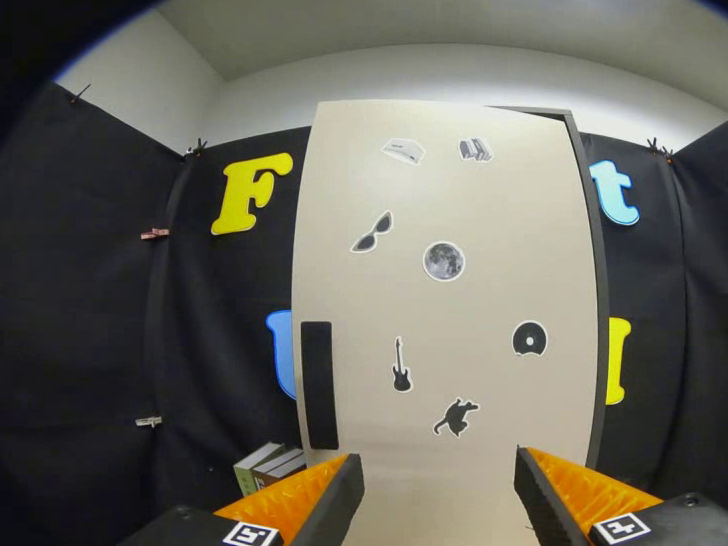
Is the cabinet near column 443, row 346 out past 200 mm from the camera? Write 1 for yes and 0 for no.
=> 1
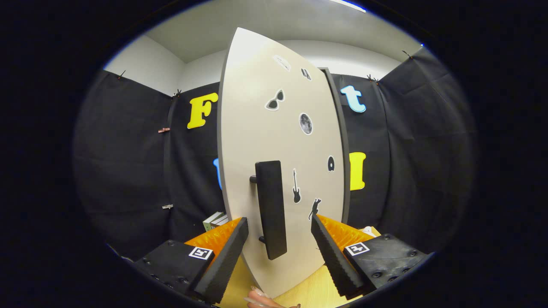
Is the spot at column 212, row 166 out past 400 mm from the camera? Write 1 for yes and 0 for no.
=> 1
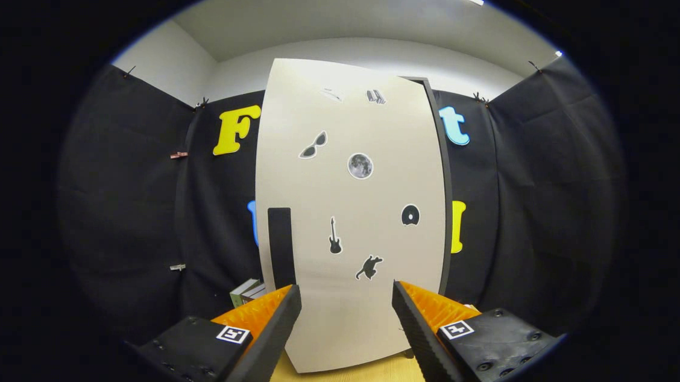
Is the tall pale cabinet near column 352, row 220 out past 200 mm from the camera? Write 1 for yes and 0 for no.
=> 1
